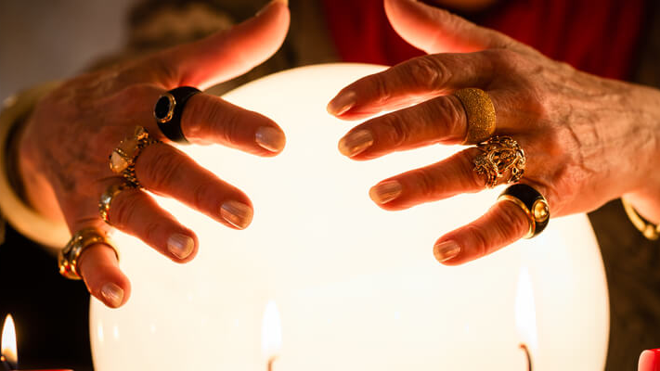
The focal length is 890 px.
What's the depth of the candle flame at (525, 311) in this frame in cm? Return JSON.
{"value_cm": 28.6}
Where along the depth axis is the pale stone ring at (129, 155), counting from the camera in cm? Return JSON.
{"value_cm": 35.6}
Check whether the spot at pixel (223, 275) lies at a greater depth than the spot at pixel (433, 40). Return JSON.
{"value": false}
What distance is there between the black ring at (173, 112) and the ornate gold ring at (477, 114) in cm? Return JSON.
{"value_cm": 11.5}
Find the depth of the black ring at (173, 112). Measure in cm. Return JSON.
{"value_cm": 34.2}
